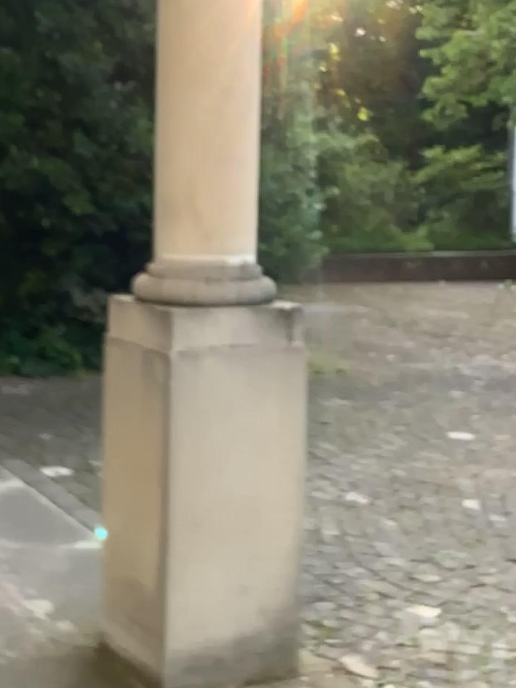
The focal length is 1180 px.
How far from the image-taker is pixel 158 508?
303 centimetres

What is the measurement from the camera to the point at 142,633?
10.3 ft

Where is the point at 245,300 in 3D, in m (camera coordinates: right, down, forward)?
(-0.03, -0.11, 3.05)

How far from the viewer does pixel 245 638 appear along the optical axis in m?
3.21

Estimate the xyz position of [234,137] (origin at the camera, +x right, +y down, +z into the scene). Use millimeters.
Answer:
(-60, -538, 3027)

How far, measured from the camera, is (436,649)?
3530mm

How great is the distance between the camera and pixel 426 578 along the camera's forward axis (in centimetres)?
417

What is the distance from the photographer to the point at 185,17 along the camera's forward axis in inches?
116

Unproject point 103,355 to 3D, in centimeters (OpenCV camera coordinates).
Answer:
(-41, 3, 315)

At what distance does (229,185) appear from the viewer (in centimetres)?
305

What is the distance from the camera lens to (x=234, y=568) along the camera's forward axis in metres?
3.15

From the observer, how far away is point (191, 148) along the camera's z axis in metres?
3.00
